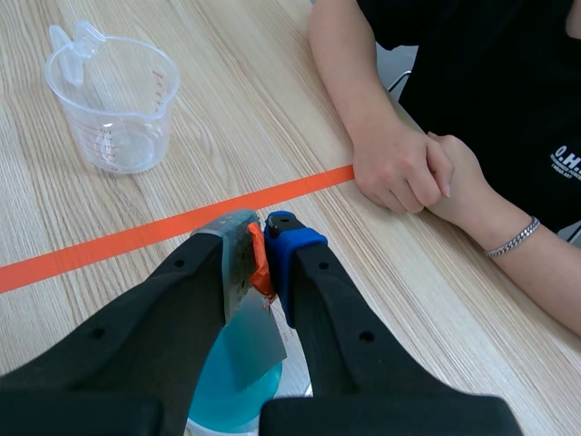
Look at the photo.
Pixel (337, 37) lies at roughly 0.468 metres from the camera.
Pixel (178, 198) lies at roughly 0.330 metres from the camera.
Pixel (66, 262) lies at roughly 0.269 metres from the camera.
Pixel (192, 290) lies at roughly 0.085 metres from the camera.
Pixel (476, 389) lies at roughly 0.319 metres from the camera.
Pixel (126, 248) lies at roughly 0.289 metres from the camera.
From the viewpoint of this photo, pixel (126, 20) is 0.441 metres away.
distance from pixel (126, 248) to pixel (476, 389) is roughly 0.331 metres
